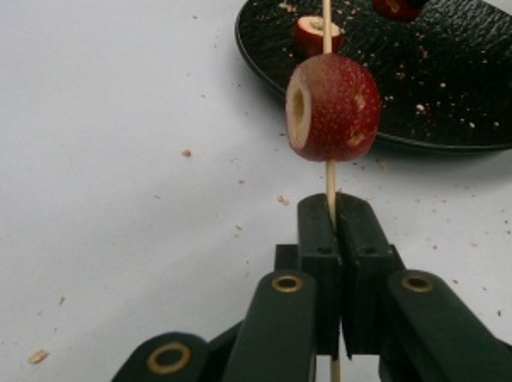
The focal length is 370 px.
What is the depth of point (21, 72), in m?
0.211
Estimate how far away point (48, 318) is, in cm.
12.6
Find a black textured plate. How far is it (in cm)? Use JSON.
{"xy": [477, 87], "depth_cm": 22.8}
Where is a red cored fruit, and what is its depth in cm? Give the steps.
Pixel: (330, 97)
Edges: (333, 55), (333, 160)
Size in pixels = 160 - 55 = 105 px
Real size ~ 2.4 cm
Depth = focal length * real size / size in pixels = 370 * 2.4 / 105 = 8.5 cm
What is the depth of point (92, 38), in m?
0.240
